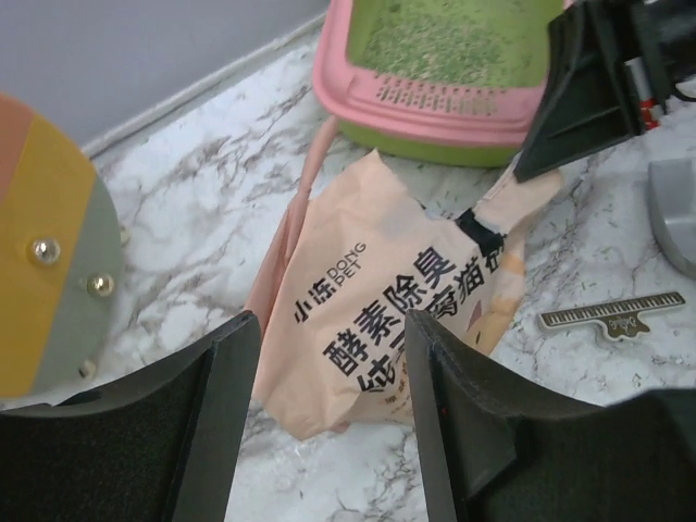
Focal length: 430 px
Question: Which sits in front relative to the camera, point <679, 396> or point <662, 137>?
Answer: Point <679, 396>.

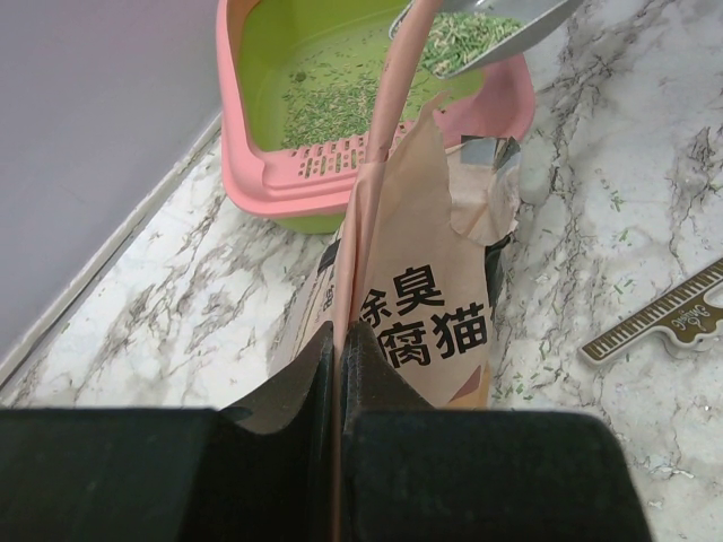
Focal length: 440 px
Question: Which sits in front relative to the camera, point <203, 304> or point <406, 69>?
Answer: Point <406, 69>.

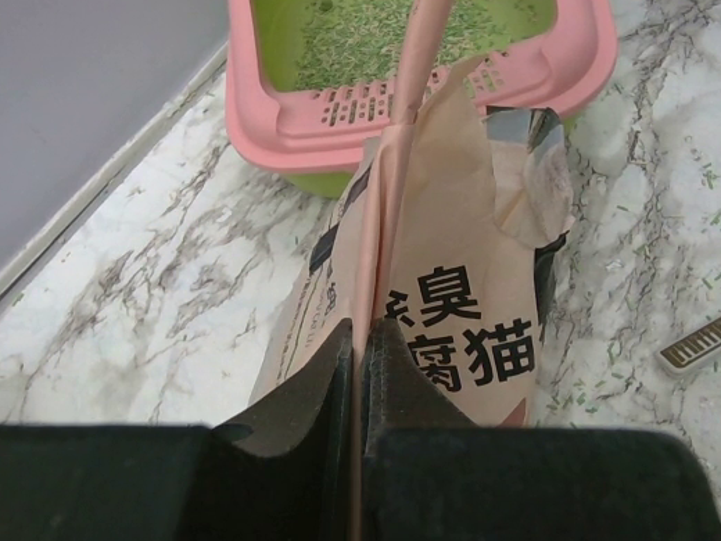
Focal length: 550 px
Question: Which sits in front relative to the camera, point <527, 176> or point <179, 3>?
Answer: Point <527, 176>.

